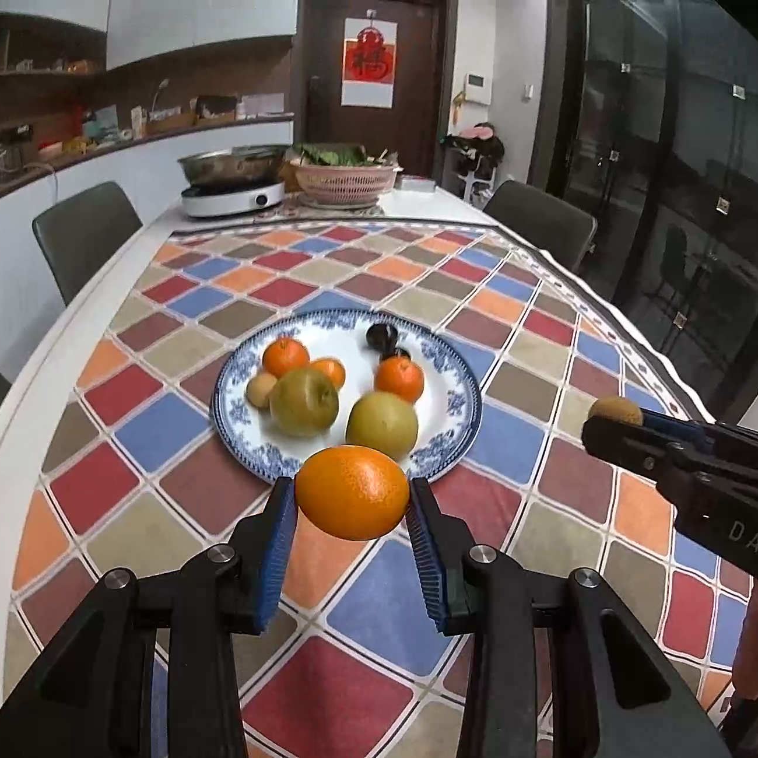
1. If you subtract the horizontal image position of the big orange at (353,493) from that of the white cooker, measured from the left edge, is the result positive? Answer in JSON.
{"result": "no"}
2. Hauling the big orange at (353,493) over to the white cooker, which side of the big orange at (353,493) is the trailing side, left or right? Answer in JSON.
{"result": "right"}
3. Working up from the photo's lower edge, would the big orange at (353,493) be met later than the white cooker? Answer in JSON.
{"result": "no"}
4. If you spun the picture half a turn, which of the small tan fruit at (260,390) or the white cooker would sit higher in the frame? Answer in JSON.
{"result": "the small tan fruit"}
